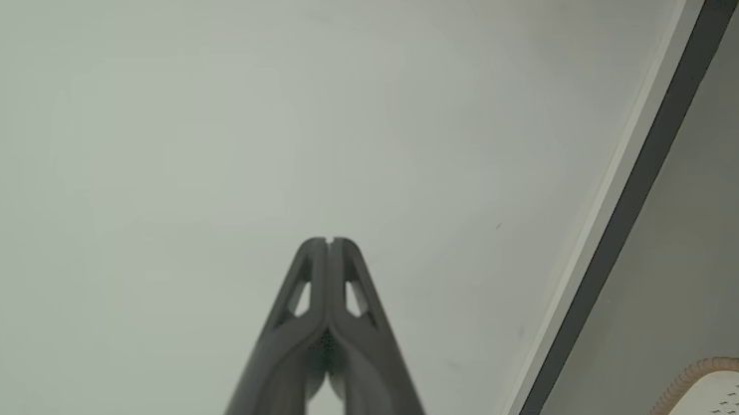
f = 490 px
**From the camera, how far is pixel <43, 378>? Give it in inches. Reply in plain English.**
In this image, the depth of pixel <43, 378> is roughly 28.8 in.

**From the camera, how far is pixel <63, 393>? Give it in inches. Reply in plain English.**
In this image, the depth of pixel <63, 393> is roughly 29.7 in.

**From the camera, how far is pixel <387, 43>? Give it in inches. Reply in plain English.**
In this image, the depth of pixel <387, 43> is roughly 21.4 in.

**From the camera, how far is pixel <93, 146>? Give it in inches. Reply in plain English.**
In this image, the depth of pixel <93, 146> is roughly 22.0 in.

